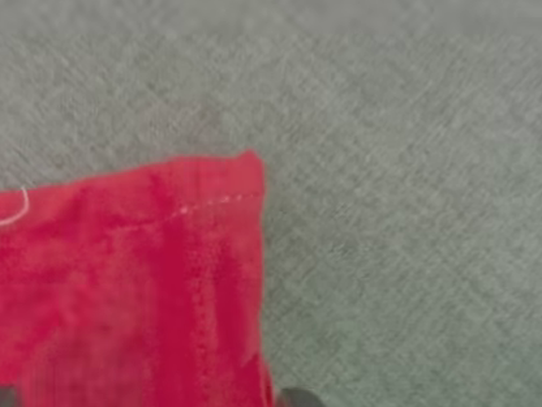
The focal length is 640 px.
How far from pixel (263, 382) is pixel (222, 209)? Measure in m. 0.038
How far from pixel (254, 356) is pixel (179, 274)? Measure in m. 0.023
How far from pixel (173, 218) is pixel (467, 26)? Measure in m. 0.098
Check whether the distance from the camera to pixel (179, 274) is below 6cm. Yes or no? No.
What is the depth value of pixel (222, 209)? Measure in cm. 13.9
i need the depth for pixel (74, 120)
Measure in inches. 5.7
